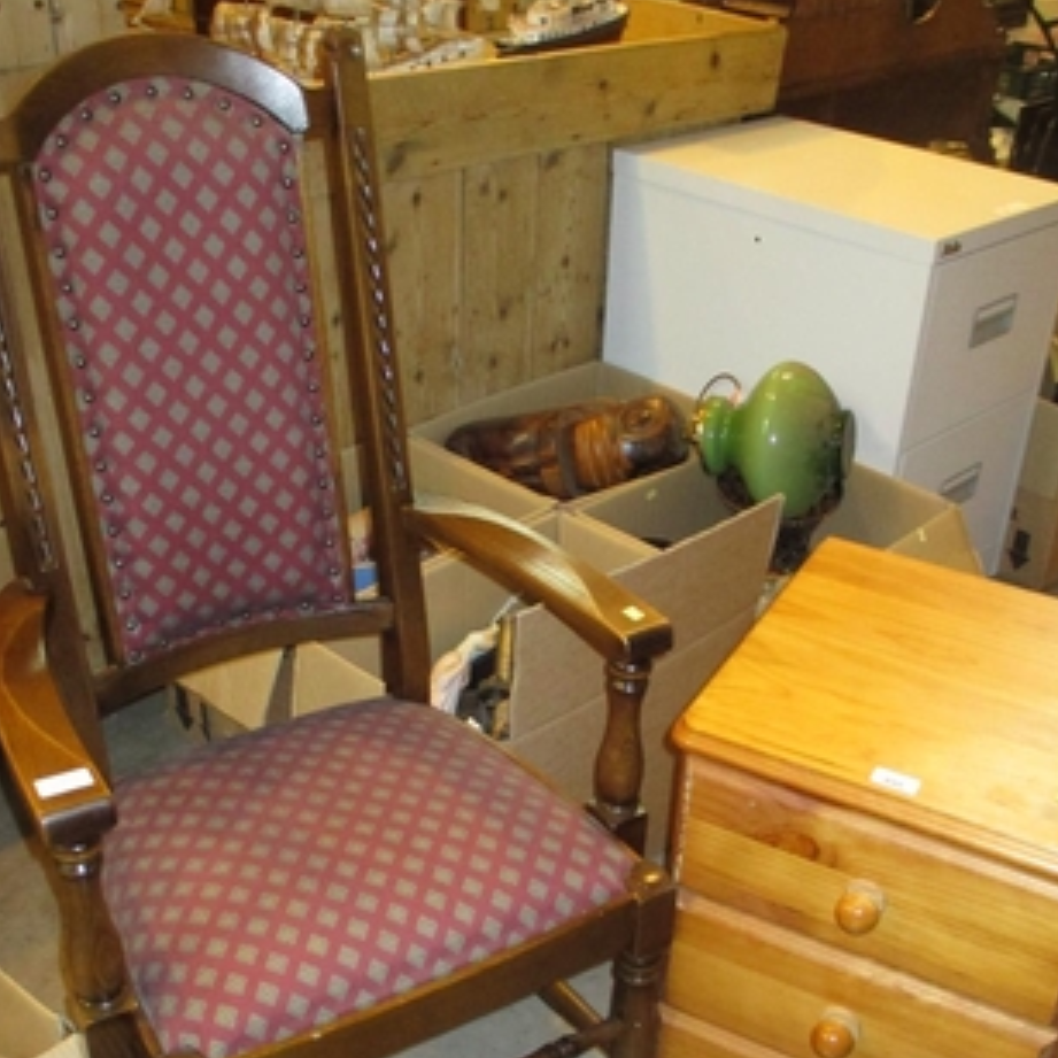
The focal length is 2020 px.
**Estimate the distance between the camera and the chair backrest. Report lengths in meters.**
1.77 m

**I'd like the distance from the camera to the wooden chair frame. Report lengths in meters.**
1.81 m

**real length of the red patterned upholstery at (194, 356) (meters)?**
0.48 m

